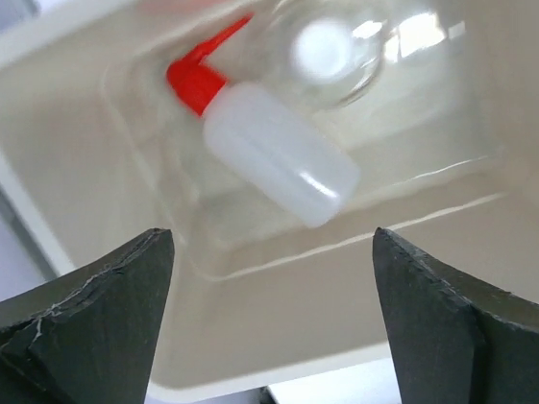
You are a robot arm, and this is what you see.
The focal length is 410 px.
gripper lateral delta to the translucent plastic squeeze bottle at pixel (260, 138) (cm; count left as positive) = +1.1
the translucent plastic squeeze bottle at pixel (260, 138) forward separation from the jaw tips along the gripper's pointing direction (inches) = 5.6
